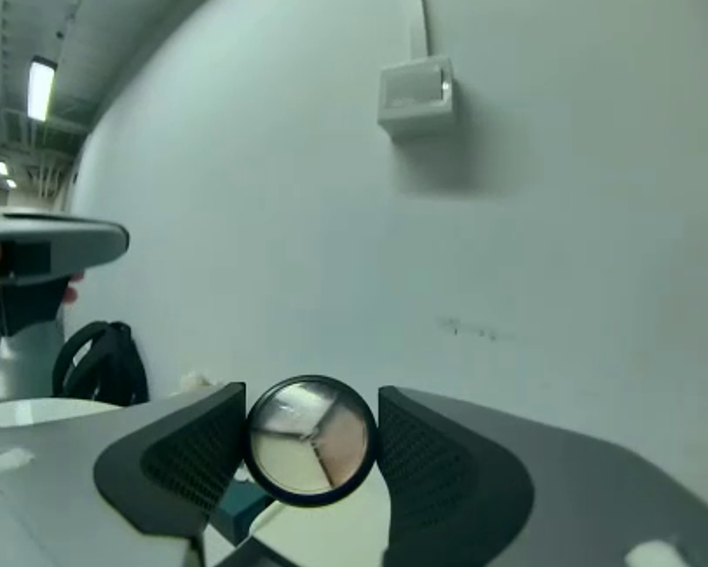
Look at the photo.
Which of the spot at [459, 63] and the spot at [222, 75] is at the front, depth-wise?
Answer:
spot at [459, 63]
Report the depth value at the spot at [131, 100]. [inches] Number only.
Answer:
34.4
is the spot at [285, 433] further away than 6 inches from cam
Answer:
No.
Which is at a greater distance from the camera, the spot at [150, 82] or the spot at [115, 355]?
Answer:
spot at [150, 82]
